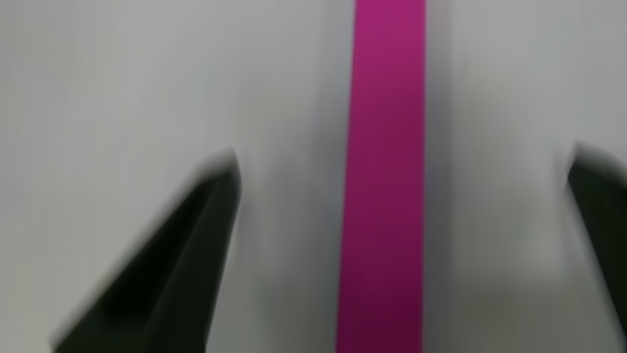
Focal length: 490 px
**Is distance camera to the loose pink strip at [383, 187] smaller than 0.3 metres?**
yep

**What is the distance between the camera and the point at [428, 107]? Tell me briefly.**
About 0.142 metres.

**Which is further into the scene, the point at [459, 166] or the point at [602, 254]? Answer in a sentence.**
The point at [459, 166] is deeper.

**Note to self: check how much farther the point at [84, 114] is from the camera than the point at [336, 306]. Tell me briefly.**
Estimated 0.022 metres.

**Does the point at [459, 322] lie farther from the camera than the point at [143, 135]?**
nope

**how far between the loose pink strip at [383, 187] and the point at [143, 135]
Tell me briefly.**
Roughly 0.071 metres.

